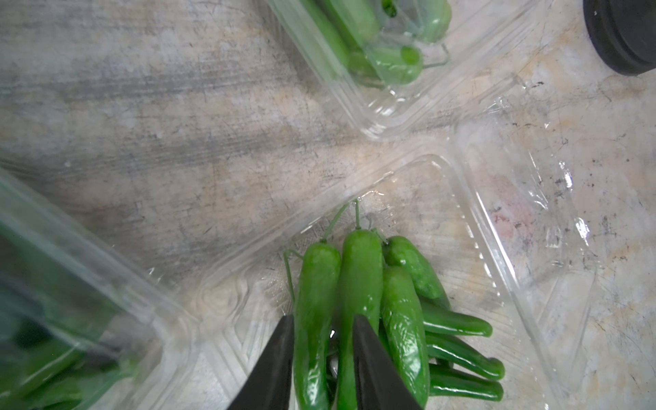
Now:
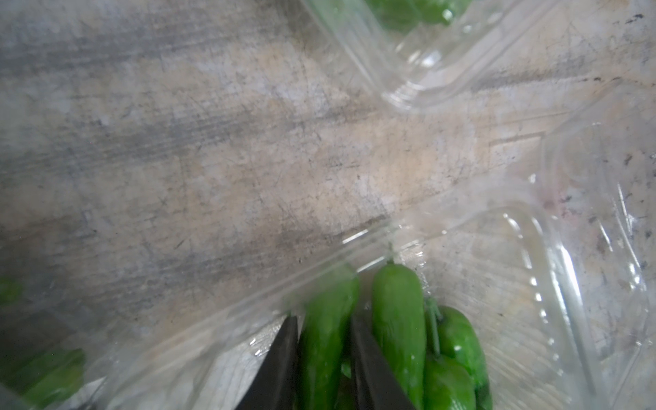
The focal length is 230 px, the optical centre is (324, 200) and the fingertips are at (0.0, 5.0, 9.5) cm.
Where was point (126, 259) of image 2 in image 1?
[165, 240]
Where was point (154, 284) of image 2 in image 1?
[185, 261]
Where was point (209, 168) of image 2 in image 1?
[234, 173]
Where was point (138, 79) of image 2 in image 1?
[187, 106]
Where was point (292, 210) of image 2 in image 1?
[295, 208]
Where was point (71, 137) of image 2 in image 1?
[133, 145]
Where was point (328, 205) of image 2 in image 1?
[321, 205]
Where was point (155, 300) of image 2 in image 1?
[185, 274]
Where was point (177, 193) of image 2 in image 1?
[209, 191]
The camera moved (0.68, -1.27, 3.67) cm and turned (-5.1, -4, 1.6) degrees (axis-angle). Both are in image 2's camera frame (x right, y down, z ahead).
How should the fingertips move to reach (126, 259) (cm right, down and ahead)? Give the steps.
In image 1: (165, 240)
Lens distortion: small
Without the rotation = (165, 240) rotated by (5.1, 4, -1.6) degrees = (190, 222)
Shift in x = 190 − 126 = 64 px
Pixels from centre = 190 − 324 = -134 px
Depth = (focal length × move right − pixels from centre × move ahead) / shift = (230 × 0.68 − (-134) × 3.67) / 64 = (156.4 − (-491.78)) / 64 = 648.18 / 64 = 10.1 cm
Right of the camera = (x − centre x) × depth / focal length = (126 − 324) × 10.1 / 230 = -8.7 cm
Down from the camera = (y − centre y) × depth / focal length = (259 − 200) × 10.1 / 230 = 2.6 cm
Offset = (right, down, depth) − fingertips = (-8.7, 2.6, 10.1) − (0.0, 5.0, 9.5) = (-8.7, -2.4, 0.6) cm
Between the fingers? no
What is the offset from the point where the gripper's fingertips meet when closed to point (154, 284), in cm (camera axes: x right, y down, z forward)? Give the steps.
In image 1: (185, 261)
Lens distortion: small
Without the rotation = (185, 261) rotated by (5.1, 4, -1.6) degrees = (210, 241)
Shift in x = 210 − 154 = 56 px
Pixels from centre = 210 − 324 = -114 px
Depth = (focal length × move right − pixels from centre × move ahead) / shift = (230 × 0.68 − (-114) × 3.67) / 56 = (156.4 − (-418.38)) / 56 = 574.78 / 56 = 10.3 cm
Right of the camera ≈ -7.7 cm
Down from the camera ≈ 3.5 cm
Offset = (right, down, depth) − fingertips = (-7.7, 3.5, 10.3) − (0.0, 5.0, 9.5) = (-7.7, -1.5, 0.8) cm
Between the fingers? no
